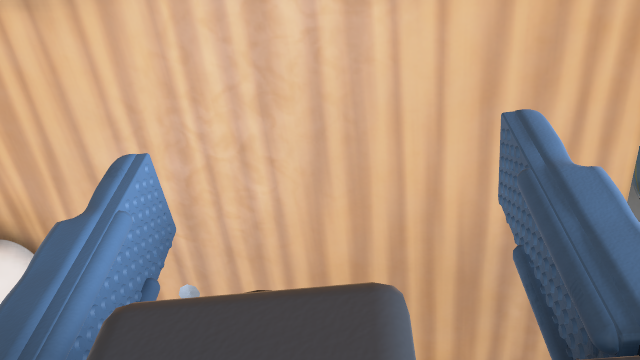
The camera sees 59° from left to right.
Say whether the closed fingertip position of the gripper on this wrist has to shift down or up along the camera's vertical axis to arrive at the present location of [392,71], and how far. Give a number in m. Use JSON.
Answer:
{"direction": "up", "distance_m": 0.102}

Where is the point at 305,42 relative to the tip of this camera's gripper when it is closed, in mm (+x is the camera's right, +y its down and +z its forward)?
(-16, -129, 375)

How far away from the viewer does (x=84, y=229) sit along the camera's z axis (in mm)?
126

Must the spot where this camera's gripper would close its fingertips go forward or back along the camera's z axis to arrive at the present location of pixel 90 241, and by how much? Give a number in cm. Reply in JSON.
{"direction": "back", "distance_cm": 3.5}

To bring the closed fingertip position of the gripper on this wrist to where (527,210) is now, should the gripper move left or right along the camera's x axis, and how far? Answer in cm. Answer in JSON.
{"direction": "right", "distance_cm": 4.6}

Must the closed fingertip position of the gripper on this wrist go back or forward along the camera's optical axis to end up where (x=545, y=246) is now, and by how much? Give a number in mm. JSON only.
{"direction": "back", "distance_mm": 43}

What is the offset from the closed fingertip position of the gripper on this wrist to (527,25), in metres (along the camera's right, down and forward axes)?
(0.178, -0.132, 0.327)

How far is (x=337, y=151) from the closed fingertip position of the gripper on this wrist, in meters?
0.438

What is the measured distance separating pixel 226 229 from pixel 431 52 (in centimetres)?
33.1

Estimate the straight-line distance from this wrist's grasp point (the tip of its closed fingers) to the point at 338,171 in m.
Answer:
0.451

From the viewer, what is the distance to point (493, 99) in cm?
52.9

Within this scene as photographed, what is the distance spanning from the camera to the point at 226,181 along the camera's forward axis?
64.7cm

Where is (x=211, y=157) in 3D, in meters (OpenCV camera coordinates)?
(-0.122, -0.025, 0.632)

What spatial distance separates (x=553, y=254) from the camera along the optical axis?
103mm

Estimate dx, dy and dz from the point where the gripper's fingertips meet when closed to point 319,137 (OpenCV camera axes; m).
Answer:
(-0.002, -0.043, 0.431)

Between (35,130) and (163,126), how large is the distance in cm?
16.6

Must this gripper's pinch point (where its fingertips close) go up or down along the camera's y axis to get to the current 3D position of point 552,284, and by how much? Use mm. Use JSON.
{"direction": "down", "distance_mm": 23}

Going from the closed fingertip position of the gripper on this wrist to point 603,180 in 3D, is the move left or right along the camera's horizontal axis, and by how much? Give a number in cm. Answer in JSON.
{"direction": "right", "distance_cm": 5.6}

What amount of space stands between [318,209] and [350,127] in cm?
11.6

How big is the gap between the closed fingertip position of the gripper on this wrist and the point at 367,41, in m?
0.387
